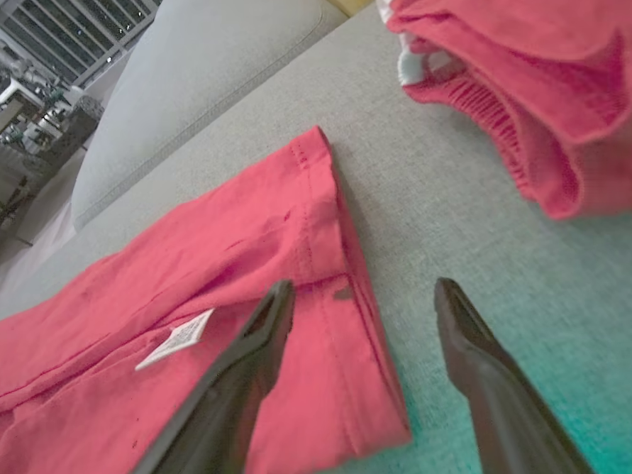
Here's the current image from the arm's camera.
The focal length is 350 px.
If I'm looking through this camera, how far away is the point at <21, 35>?

Looks like 3147 mm.

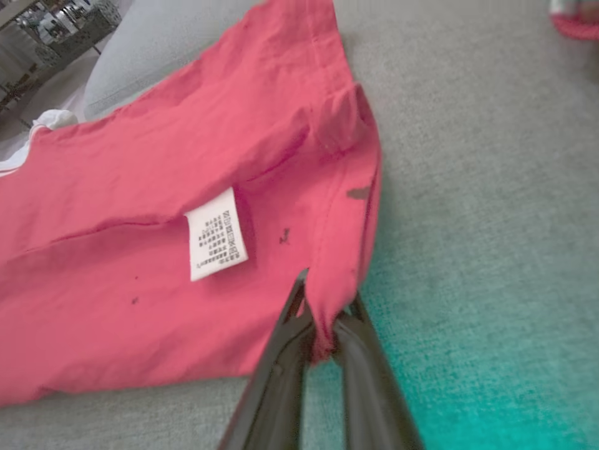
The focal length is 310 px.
If I'm looking through this camera, how far away is the teal-green glow at <480, 381>?

Looks like 80 mm.

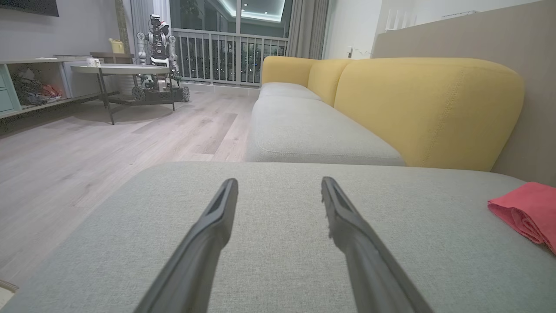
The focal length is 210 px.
If I'm looking through this camera, how far away is the point at <479, 100>?

Looks like 625 mm.

